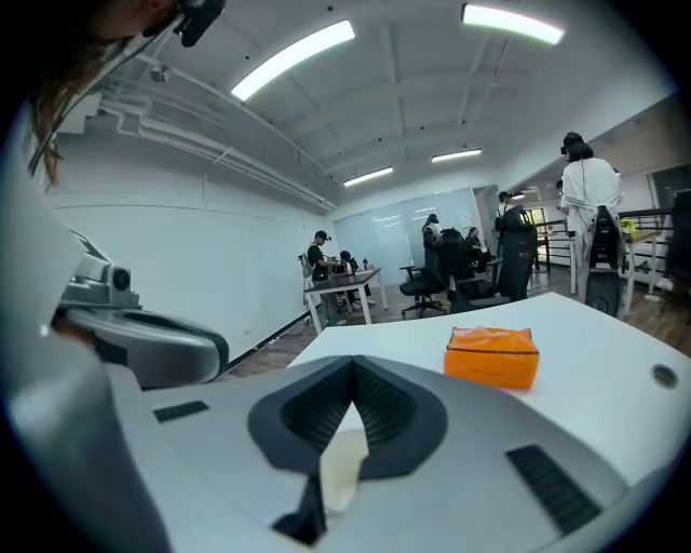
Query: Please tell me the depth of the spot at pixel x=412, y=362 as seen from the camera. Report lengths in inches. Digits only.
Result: 13.6
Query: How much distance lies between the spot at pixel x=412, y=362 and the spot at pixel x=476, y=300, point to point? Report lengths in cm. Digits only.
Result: 75.7
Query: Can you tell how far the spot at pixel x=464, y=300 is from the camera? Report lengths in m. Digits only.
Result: 1.302
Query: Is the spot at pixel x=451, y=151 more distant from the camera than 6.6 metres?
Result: No
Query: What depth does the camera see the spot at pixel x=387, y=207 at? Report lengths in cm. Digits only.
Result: 450.4
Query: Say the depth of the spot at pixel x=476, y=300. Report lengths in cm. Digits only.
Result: 81.1
